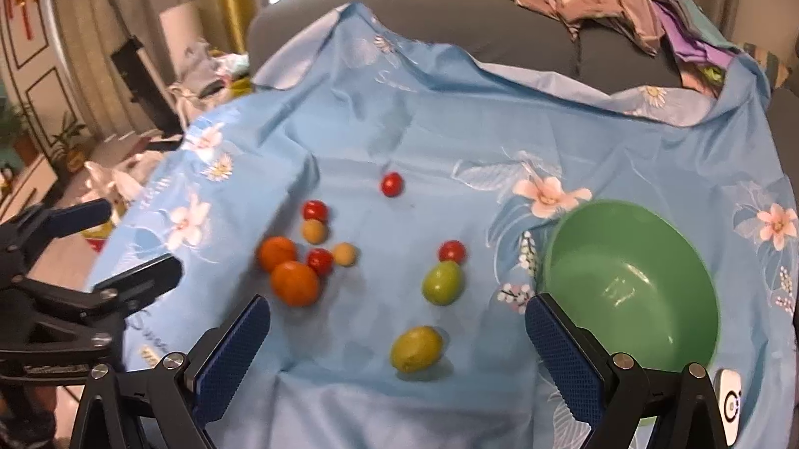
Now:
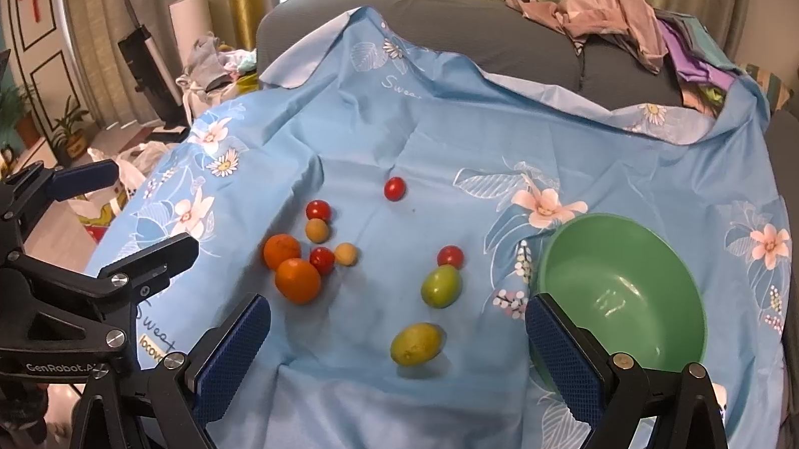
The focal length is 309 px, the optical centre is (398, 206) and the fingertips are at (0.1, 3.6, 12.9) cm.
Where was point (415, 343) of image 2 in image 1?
[416, 345]
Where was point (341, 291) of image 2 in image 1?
[341, 293]
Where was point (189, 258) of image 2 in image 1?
[175, 275]
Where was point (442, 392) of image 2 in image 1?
[447, 394]
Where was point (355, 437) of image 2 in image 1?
[360, 443]
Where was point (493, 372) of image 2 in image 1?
[500, 370]
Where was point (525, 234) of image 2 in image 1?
[528, 224]
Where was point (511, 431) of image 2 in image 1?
[521, 431]
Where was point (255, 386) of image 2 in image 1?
[256, 393]
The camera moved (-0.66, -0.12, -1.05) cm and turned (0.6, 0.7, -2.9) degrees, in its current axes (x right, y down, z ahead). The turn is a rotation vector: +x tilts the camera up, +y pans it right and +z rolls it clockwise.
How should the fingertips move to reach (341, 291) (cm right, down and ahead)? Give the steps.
In image 1: (341, 293)
Lens distortion: small
With the camera's turn undone = (341, 293) rotated by (-0.6, -0.7, 2.9) degrees = (332, 294)
Shift in x = 332 − 341 = -9 px, too small to triangulate
Depth ≈ 30.5 cm
Right of the camera ≈ -5.8 cm
Down from the camera ≈ 8.7 cm
From the fingertips = (right, down, depth) − fingertips = (-5.8, 8.7, 30.5) − (0.1, 3.6, 12.9) = (-5.9, 5.1, 17.6) cm
Would closing now pinch that exact spot? no
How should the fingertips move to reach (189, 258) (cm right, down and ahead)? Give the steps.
In image 1: (175, 275)
Lens distortion: too large to triangulate
Depth ≈ 11.7 cm
Right of the camera ≈ -9.6 cm
Down from the camera ≈ 2.4 cm
From the fingertips = (right, down, depth) − fingertips = (-9.6, 2.4, 11.7) − (0.1, 3.6, 12.9) = (-9.7, -1.2, -1.2) cm
Would closing now pinch that exact spot? no
